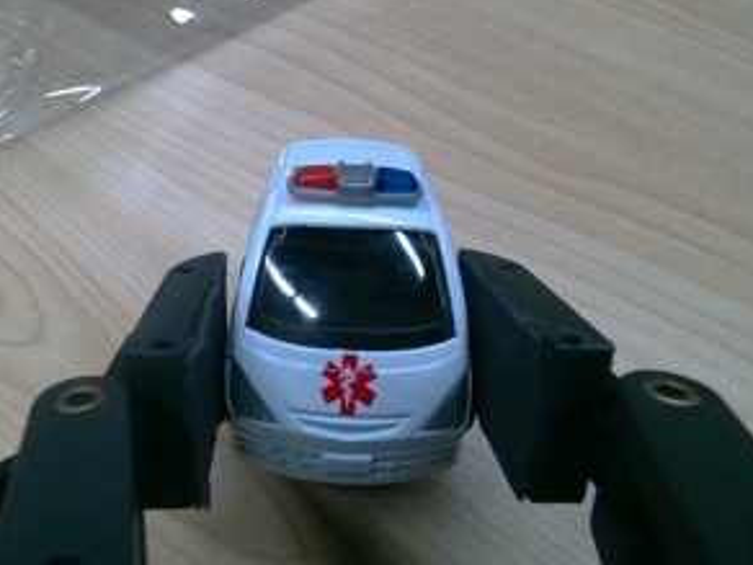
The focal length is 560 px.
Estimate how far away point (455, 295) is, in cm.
8.1
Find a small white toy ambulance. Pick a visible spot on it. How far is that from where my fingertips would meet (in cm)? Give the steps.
Where the fingertips would meet: pixel (340, 287), depth ≈ 11.2 cm
Small white toy ambulance: pixel (346, 375), depth ≈ 7.6 cm
Ahead = object depth - fingertip depth = 7.6 - 11.2 = -3.6 cm
Right of the fingertips ≈ -0.2 cm
Down from the fingertips ≈ 1.0 cm
Total distance = sqrt(ahead^2 + right^2 + down^2) = sqrt((-3.6)^2 + (-0.2)^2 + 1.0^2) = 3.7 cm
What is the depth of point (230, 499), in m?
0.11
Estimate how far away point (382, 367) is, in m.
0.08
